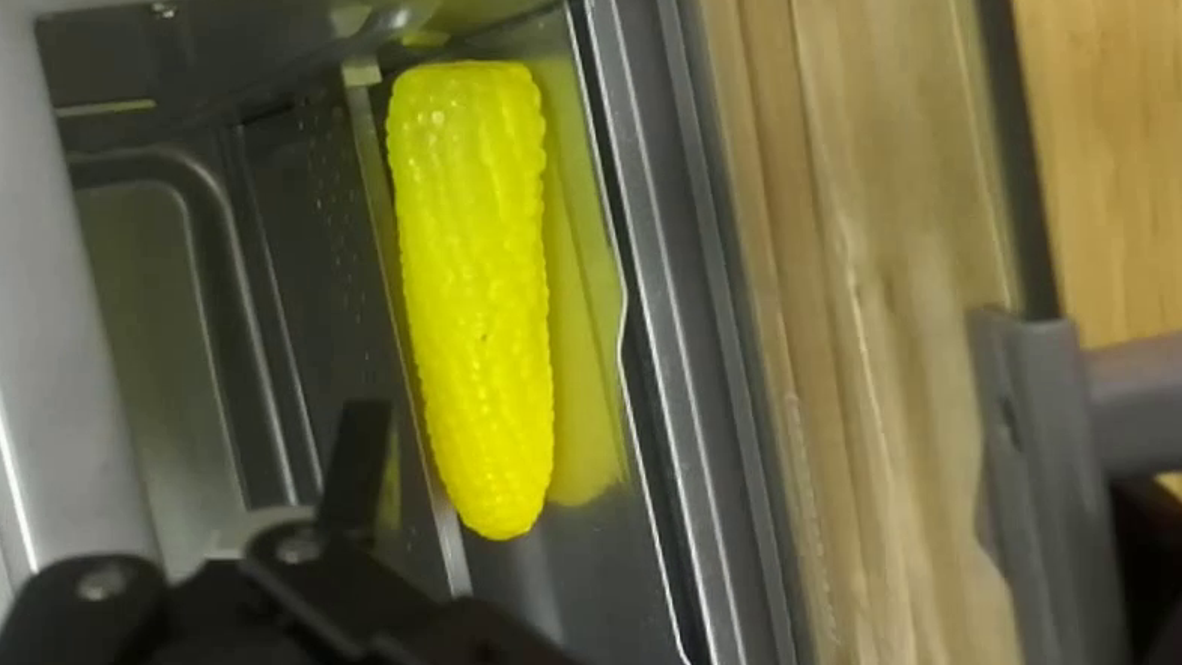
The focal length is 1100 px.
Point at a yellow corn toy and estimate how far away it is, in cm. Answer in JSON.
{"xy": [462, 118], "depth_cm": 32.4}
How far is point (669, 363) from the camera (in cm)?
31.2
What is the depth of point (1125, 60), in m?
0.274
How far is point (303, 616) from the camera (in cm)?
10.4
